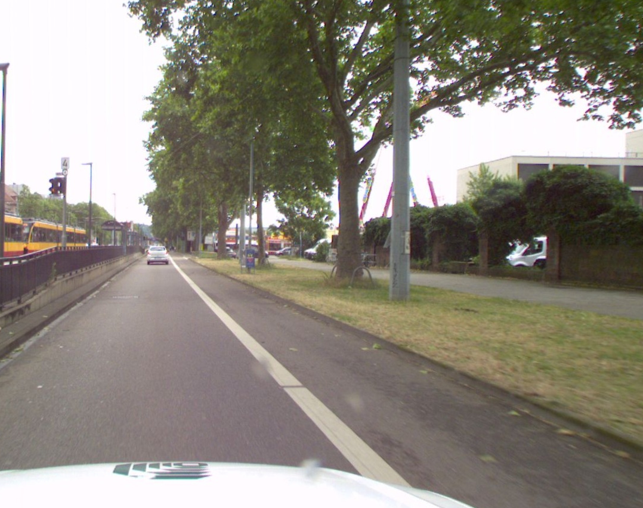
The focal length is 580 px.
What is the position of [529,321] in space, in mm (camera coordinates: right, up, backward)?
(3617, -1240, -12547)

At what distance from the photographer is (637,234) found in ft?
73.6

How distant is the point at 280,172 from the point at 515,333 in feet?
84.9

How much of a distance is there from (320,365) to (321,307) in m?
5.53

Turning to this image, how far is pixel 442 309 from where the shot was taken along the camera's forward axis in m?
14.2

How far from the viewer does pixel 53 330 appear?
9.68 m

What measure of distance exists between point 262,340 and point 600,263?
17.7 m

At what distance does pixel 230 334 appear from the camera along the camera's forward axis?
9856 mm

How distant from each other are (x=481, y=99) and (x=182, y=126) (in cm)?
1722

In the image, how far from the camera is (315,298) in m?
15.5

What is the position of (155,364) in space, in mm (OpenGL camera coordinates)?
(-2146, -1412, -7150)

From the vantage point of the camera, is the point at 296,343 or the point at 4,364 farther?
the point at 296,343

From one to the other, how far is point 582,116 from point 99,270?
19.1 meters

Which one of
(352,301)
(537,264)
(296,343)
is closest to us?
(296,343)

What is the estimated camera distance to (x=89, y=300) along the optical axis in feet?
51.4

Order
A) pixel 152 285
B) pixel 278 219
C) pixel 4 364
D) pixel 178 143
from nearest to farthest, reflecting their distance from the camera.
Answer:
pixel 4 364
pixel 152 285
pixel 178 143
pixel 278 219

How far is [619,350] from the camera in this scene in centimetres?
920

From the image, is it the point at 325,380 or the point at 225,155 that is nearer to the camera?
the point at 325,380

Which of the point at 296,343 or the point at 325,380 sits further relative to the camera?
the point at 296,343

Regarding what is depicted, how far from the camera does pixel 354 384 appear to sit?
21.9 feet

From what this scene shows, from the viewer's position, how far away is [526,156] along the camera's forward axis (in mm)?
87369

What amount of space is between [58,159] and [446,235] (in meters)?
22.7

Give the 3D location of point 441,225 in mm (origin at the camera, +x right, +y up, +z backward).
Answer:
(5777, 1547, -34372)
